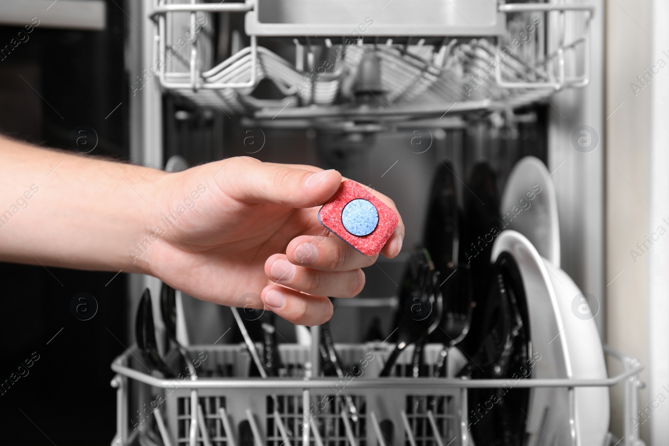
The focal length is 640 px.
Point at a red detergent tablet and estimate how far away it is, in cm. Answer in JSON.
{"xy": [358, 218], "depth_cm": 35.1}
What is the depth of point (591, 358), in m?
0.43
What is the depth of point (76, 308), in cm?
69.0
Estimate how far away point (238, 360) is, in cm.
55.1
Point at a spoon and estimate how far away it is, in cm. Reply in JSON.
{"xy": [415, 306], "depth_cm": 54.7}
